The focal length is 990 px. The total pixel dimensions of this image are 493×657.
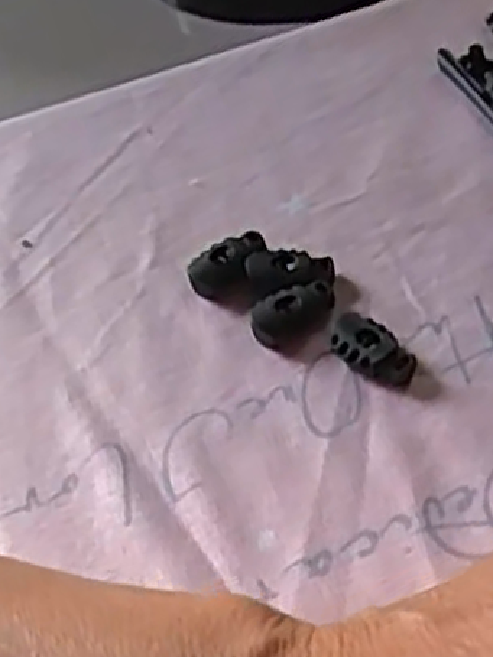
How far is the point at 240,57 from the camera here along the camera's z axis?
416 mm

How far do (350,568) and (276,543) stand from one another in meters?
0.02

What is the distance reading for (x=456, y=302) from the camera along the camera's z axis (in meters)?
0.32

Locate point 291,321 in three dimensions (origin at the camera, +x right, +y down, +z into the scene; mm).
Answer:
(15, -2, 322)

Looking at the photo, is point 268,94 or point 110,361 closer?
point 110,361

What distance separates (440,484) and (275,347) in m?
0.07

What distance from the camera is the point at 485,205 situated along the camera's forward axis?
0.35 meters

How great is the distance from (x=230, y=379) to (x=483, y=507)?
3.54 inches

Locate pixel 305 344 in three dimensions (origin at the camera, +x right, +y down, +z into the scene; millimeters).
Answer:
(19, 5, 320)

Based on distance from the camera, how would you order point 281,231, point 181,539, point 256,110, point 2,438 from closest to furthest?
point 181,539
point 2,438
point 281,231
point 256,110

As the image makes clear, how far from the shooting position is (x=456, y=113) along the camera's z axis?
1.236 ft

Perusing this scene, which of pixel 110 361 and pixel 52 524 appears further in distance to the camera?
pixel 110 361

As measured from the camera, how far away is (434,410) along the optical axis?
298 millimetres

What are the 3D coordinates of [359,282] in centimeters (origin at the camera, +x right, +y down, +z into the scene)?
(3.8, -1.6, 33.5)

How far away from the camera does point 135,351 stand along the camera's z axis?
331 mm

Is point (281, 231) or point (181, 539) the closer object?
point (181, 539)

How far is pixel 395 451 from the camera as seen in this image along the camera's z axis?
0.29 m

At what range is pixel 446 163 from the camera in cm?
36.1

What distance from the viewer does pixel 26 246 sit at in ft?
1.19

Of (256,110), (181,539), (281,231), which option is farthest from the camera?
(256,110)

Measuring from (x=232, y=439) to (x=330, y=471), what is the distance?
3.3 centimetres

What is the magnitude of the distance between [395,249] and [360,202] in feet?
0.08

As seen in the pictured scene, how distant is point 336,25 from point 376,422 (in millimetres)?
197
